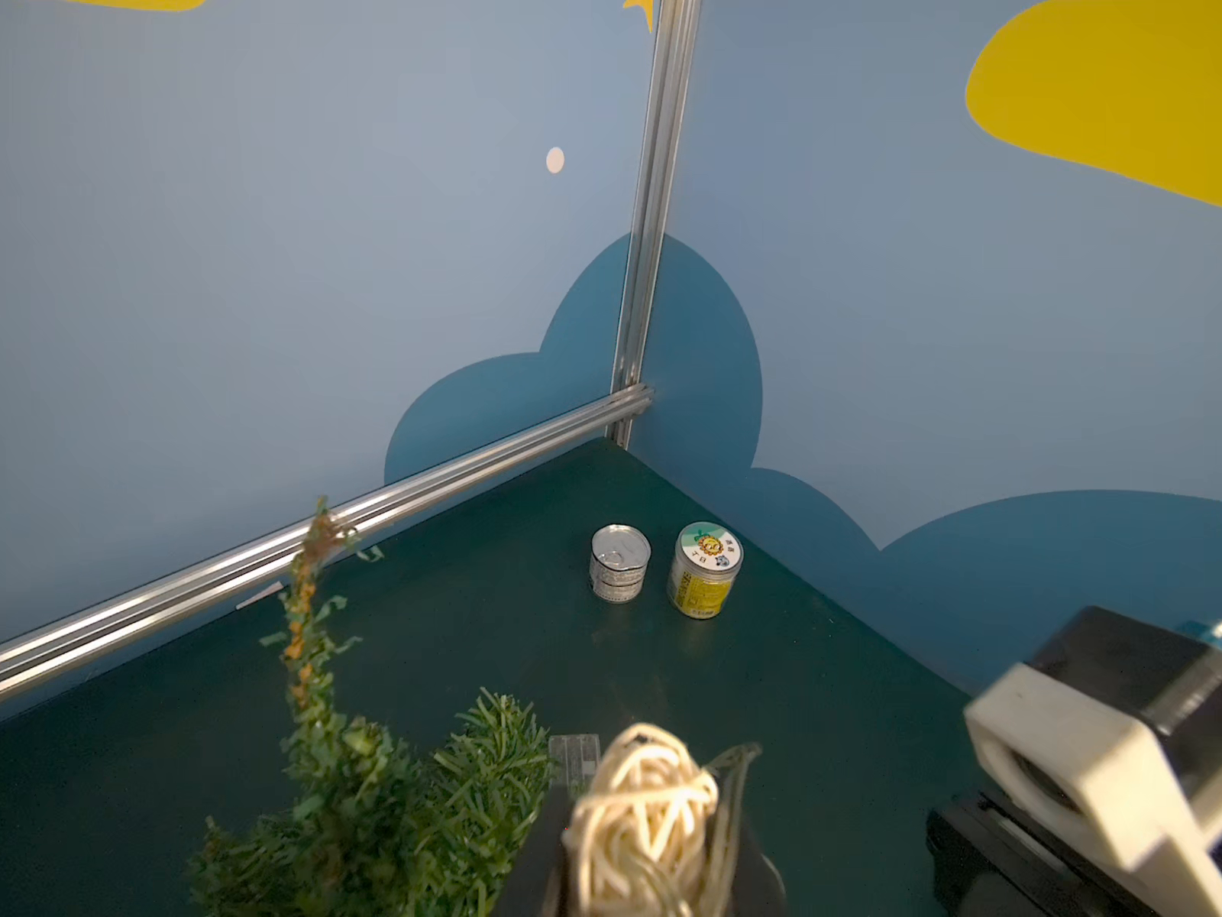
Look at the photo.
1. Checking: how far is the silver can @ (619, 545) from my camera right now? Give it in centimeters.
63.5 cm
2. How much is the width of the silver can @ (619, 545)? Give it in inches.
2.7 in
